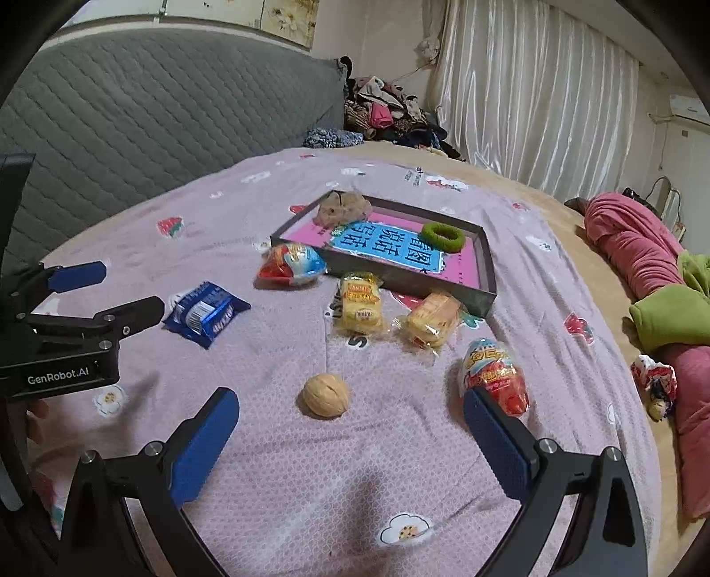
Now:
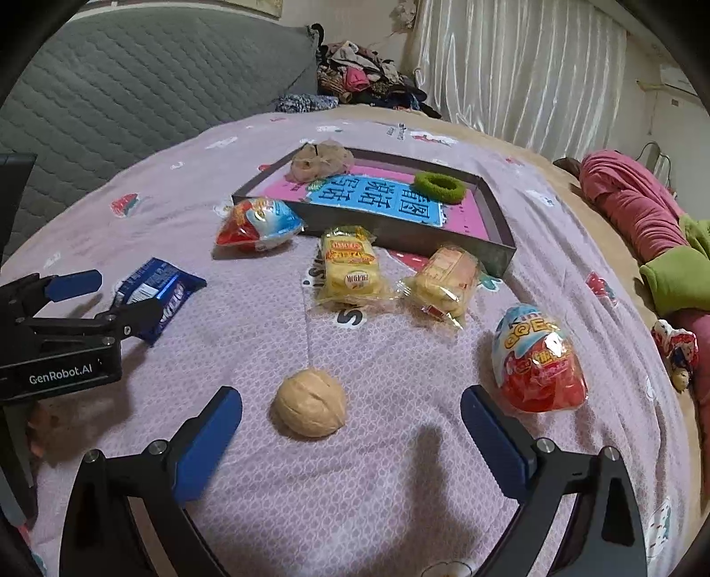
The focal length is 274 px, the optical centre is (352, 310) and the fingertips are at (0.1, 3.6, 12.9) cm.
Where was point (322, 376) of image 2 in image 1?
[336, 377]
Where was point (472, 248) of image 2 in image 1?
[459, 293]
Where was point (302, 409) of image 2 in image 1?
[321, 395]
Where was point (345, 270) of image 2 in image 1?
[356, 307]
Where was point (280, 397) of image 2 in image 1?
[307, 387]
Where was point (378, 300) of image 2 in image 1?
[379, 331]
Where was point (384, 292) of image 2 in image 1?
[384, 325]
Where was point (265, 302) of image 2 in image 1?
[296, 326]
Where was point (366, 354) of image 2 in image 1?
[366, 367]
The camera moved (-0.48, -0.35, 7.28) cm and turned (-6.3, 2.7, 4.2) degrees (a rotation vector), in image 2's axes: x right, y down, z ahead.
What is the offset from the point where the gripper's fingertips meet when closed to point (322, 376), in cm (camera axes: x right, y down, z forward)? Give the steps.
Same point in image 1: (336, 377)
Lens distortion: small
Without the rotation = (336, 377) rotated by (6.3, -2.7, -4.2) degrees = (327, 347)
Parallax in y = 347 − 376 = -29 px
Pixels from centre = 347 − 310 = 37 px
Depth = (focal length × move down − pixels from centre × move ahead) ÷ parallax = (274 × (-0.35) − 37 × 7.28) ÷ (-29) = (-95.9 − 269.36) ÷ (-29) = -365.26 ÷ (-29) = 12.6 cm
Right of the camera = (x − centre x) × depth ÷ focal length = (322 − 352) × 12.6 ÷ 274 = -1.4 cm
Down from the camera = (y − centre y) × depth ÷ focal length = (376 − 310) × 12.6 ÷ 274 = 3.0 cm
Offset = (right, down, depth) − fingertips = (-1.4, 3.0, 12.6) − (0.1, 3.6, 12.9) = (-1.5, -0.6, -0.3) cm
Between the fingers? yes
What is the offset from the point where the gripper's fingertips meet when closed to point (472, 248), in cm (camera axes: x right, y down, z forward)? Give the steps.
Same point in image 1: (459, 293)
Lens distortion: too large to triangulate
Depth by eye ≈ 24.1 cm
Right of the camera ≈ 11.6 cm
Down from the camera ≈ -5.9 cm
Offset = (right, down, depth) − fingertips = (11.6, -5.9, 24.1) − (0.1, 3.6, 12.9) = (11.5, -9.5, 11.2) cm
Between the fingers? no
